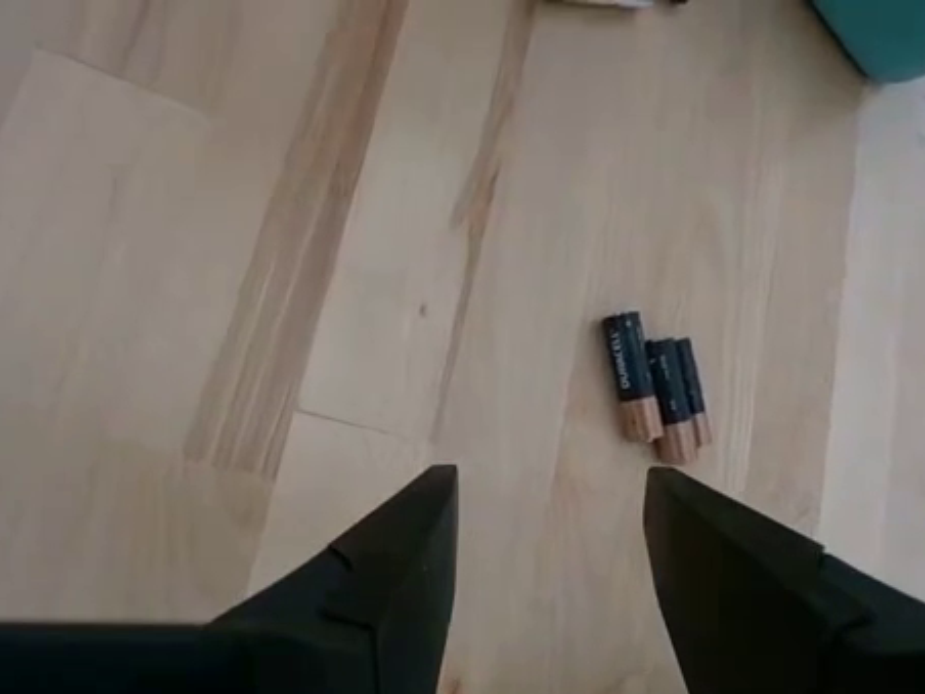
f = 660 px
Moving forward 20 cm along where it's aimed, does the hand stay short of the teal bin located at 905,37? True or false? true
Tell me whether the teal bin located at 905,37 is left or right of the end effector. right
